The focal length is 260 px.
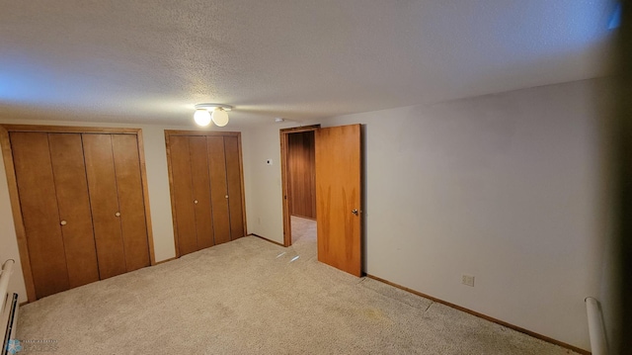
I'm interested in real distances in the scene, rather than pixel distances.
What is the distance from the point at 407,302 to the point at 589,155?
198 centimetres

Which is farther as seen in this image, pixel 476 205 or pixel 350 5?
pixel 476 205

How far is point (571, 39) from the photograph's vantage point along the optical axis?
3.65ft

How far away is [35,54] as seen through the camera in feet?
3.56

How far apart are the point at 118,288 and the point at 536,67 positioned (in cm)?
453

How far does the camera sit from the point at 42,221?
298 cm

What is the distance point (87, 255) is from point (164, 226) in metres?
0.90

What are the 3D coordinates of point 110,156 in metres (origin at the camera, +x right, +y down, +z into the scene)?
(-2.69, -0.27, 3.37)

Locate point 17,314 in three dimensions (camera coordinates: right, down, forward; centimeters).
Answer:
(-301, 138, 260)

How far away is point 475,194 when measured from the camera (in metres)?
2.39

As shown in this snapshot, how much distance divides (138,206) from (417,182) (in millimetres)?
3703

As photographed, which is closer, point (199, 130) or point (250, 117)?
point (250, 117)

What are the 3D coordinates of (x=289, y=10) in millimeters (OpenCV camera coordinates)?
(-85, -542, 837)

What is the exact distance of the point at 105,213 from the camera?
3381 mm

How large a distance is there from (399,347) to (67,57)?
9.19 ft

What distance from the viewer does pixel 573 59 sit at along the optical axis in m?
1.40

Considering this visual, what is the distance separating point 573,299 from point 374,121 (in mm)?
2305

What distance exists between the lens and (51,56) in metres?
1.12

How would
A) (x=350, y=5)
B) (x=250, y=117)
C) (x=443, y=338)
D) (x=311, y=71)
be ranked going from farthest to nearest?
1. (x=250, y=117)
2. (x=443, y=338)
3. (x=311, y=71)
4. (x=350, y=5)

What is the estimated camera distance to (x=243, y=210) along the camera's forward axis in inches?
192

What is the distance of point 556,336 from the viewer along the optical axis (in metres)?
2.10

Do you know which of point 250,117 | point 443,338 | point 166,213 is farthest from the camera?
point 166,213

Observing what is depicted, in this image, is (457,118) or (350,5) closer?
(350,5)
